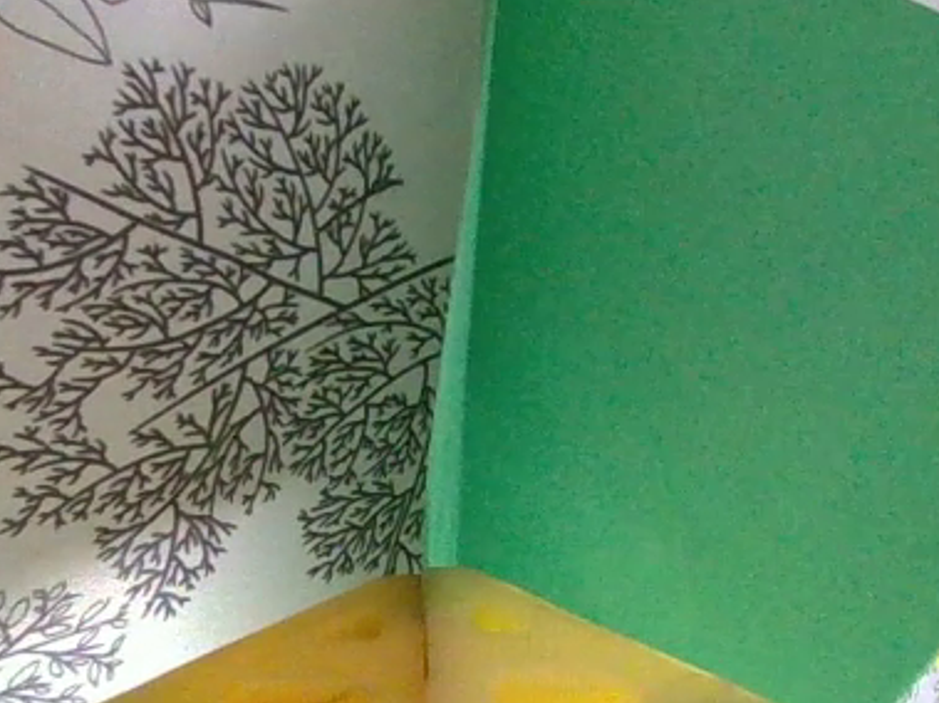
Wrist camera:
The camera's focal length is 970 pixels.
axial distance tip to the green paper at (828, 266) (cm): 0.7
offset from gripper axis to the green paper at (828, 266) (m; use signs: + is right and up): [0.035, 0.035]
